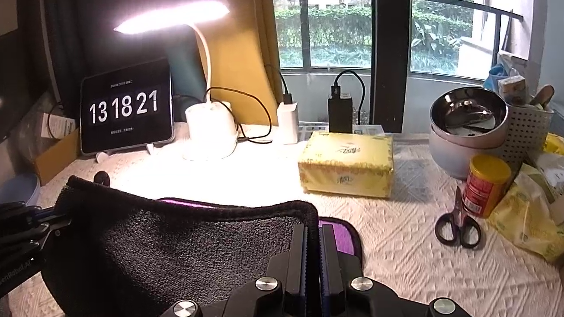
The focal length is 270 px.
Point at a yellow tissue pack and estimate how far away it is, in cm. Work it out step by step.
Position in the image: (344, 157)
Endpoints: (298, 162), (393, 167)
Size in pixels = √((393 − 298)² + (167 − 162)²) = 95 px
Actual size ≈ 11.9 cm
Depth = focal length × actual size ÷ size in pixels = 270 × 11.9 ÷ 95 = 33.8 cm
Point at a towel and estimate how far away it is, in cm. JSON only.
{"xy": [177, 250], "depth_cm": 16.2}
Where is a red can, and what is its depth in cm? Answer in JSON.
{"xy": [485, 185], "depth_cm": 26.8}
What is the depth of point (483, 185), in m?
0.269
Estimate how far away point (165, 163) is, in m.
0.441
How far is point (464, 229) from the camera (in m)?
0.270
